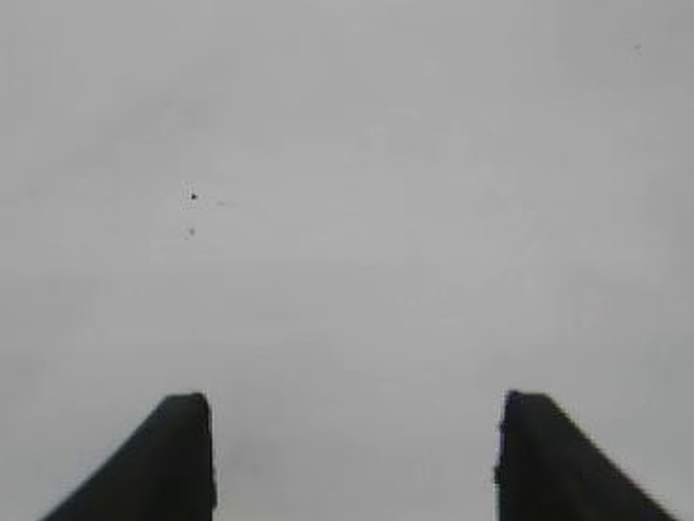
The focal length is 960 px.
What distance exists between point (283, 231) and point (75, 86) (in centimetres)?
14.0

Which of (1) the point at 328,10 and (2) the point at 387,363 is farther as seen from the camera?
(1) the point at 328,10

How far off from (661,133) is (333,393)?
197 mm

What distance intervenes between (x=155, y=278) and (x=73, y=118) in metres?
0.106

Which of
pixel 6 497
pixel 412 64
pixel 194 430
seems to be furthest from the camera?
pixel 412 64

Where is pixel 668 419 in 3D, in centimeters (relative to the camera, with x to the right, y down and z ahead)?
(12.0, 5.9, 36.0)

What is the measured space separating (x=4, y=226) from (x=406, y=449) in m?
0.204

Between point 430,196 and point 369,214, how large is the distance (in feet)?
0.095

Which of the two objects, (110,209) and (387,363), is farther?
(110,209)

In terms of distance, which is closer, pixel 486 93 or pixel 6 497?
pixel 6 497

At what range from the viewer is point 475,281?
0.398 metres

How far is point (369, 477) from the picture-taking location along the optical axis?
35.3 centimetres

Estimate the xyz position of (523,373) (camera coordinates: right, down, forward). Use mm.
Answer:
(69, 44, 374)

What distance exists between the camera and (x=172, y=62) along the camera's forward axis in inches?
18.90

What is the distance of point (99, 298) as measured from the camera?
402 millimetres

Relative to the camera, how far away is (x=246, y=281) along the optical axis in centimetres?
40.3

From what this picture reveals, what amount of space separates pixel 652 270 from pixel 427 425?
0.117m

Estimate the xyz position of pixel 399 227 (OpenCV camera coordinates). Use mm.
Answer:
(23, -14, 416)

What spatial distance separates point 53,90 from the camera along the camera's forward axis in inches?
18.60

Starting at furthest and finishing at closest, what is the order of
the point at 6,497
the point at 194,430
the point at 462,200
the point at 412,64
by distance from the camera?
the point at 412,64 > the point at 462,200 > the point at 6,497 > the point at 194,430

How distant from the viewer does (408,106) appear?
456mm

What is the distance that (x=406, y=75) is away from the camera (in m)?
0.468

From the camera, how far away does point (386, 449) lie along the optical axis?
35.9 cm
